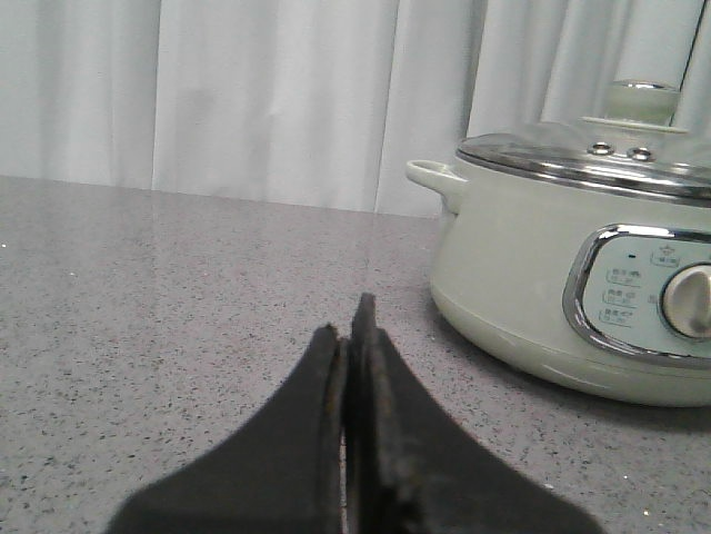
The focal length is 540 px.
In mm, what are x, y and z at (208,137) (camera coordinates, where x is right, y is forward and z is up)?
(-201, 743, 143)

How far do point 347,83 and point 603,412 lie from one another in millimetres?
539

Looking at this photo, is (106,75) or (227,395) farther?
(106,75)

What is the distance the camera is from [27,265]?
0.46 m

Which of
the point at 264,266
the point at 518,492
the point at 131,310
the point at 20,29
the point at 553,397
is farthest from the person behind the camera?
the point at 20,29

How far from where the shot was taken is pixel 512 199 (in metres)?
0.33

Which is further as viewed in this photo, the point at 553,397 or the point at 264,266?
the point at 264,266

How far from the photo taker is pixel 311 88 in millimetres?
737

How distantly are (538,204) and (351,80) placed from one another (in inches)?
18.69

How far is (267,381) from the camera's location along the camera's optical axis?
0.32m

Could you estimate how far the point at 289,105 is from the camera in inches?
29.19

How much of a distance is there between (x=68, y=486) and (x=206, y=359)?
0.12m

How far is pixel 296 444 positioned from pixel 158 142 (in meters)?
0.73

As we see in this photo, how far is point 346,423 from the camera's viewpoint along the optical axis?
109 mm

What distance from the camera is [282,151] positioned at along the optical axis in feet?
2.49

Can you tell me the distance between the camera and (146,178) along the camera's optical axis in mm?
756

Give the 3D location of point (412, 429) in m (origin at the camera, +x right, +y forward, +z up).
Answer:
(0.008, 0.076, -0.026)

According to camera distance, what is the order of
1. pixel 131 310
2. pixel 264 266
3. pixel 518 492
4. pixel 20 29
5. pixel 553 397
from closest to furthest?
pixel 518 492 → pixel 553 397 → pixel 131 310 → pixel 264 266 → pixel 20 29

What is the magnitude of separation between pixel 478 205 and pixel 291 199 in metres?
0.47

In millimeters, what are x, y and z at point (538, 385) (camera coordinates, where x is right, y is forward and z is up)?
(116, 350, -91)

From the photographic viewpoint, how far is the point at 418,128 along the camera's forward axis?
29.79 inches

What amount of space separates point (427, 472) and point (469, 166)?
0.32 metres

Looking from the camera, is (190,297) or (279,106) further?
(279,106)
